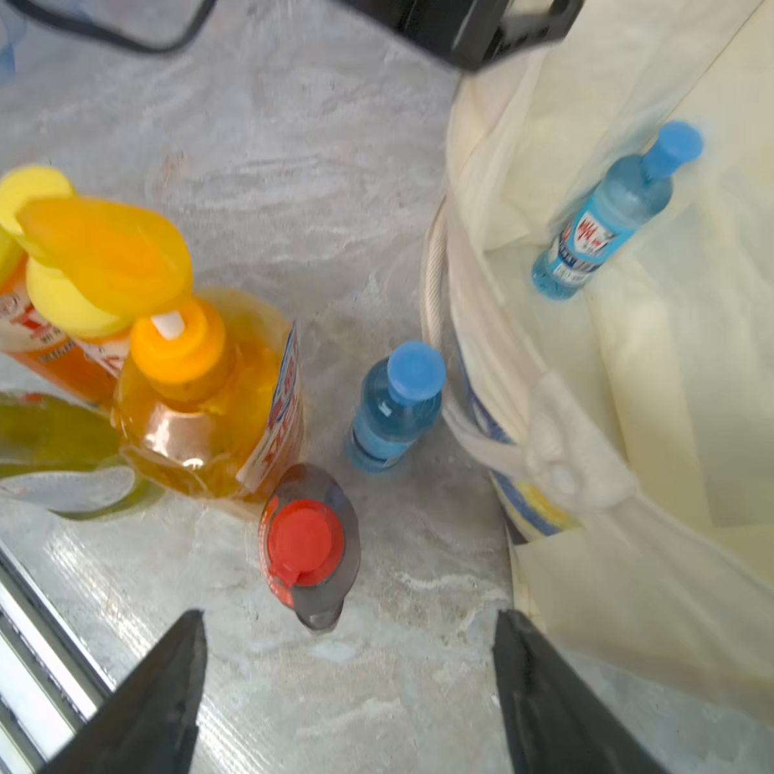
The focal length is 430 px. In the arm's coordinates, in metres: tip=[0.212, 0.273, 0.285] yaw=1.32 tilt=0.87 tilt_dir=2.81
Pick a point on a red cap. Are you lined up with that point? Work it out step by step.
Red cap: pixel (307, 542)
Spot straight below the gripper: (339, 607)
Offset right in the picture ≈ -0.015 m
Offset up in the picture ≈ 0.023 m
Picture right, in the arm's axes = (cos(yaw), sin(yaw)) = (cos(1.32), sin(1.32)) = (0.248, 0.969)
Picture up, in the arm's axes = (-sin(yaw), cos(yaw)) = (-0.969, 0.248)
Move = offset right × picture right + offset up × picture up = -0.015 × (0.248, 0.969) + 0.023 × (-0.969, 0.248) = (-0.026, -0.009) m
New position = tip + move = (0.212, 0.273) + (-0.026, -0.009) = (0.186, 0.264) m
Distance to move = √((-0.026)² + (-0.009)²) = 0.028 m
Lined up (within 0.02 m)? 0.028 ≥ 0.02, so no
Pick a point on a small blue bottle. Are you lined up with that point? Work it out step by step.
Small blue bottle: pixel (615, 212)
Spot straight below the gripper: (339, 607)
Offset right in the picture ≈ 0.210 m
Offset up in the picture ≈ 0.259 m
Picture right, in the arm's axes = (cos(yaw), sin(yaw)) = (cos(1.32), sin(1.32)) = (0.248, 0.969)
Picture up, in the arm's axes = (-sin(yaw), cos(yaw)) = (-0.969, 0.248)
Move = offset right × picture right + offset up × picture up = 0.210 × (0.248, 0.969) + 0.259 × (-0.969, 0.248) = (-0.199, 0.268) m
New position = tip + move = (0.212, 0.273) + (-0.199, 0.268) = (0.013, 0.541) m
Distance to move = √((-0.199)² + 0.268²) = 0.334 m
Lined up (within 0.02 m)? 0.334 ≥ 0.02, so no
